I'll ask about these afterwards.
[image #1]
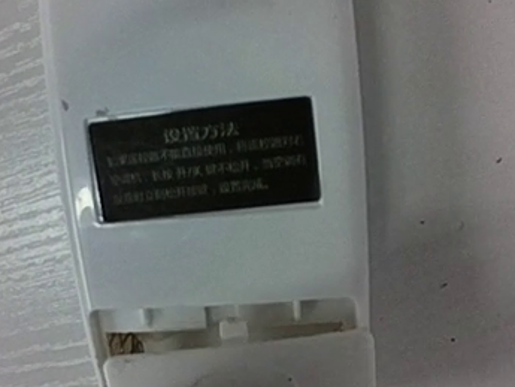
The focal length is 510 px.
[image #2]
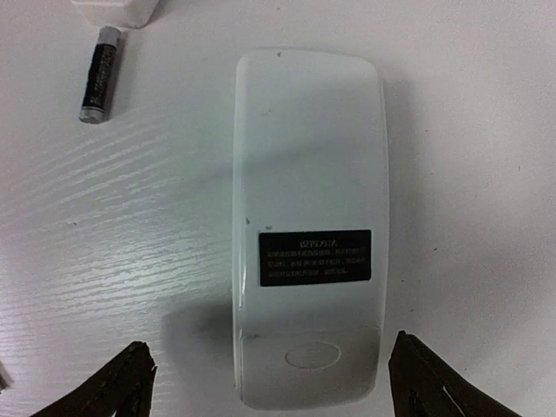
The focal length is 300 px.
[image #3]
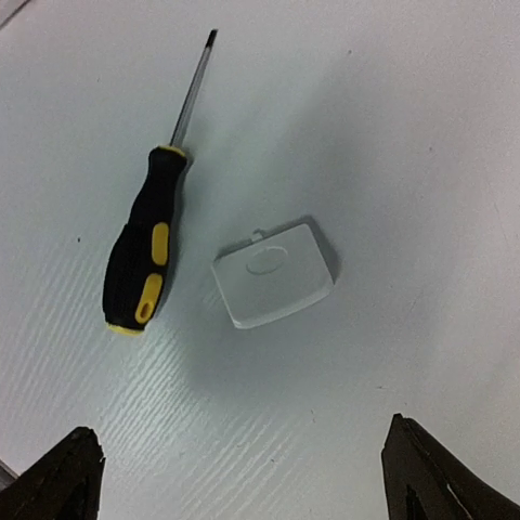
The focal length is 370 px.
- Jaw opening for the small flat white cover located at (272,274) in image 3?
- 0.050m
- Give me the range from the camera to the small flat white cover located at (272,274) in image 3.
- 0.168m
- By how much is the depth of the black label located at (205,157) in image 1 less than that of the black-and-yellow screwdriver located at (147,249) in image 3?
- 0.069m
